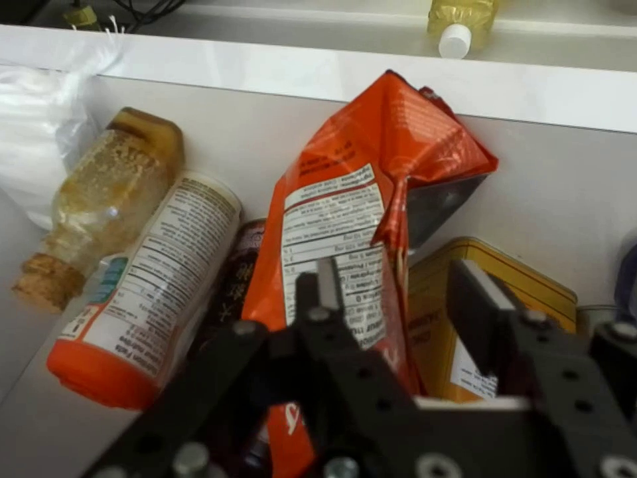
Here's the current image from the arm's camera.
the surface at 602,258 ↔ the surface at 450,409 distance: 205 millimeters
nearest to cam (the surface at 150,334|the surface at 450,409): The surface at 450,409
more remote of the surface at 519,229 and the surface at 322,433: The surface at 519,229
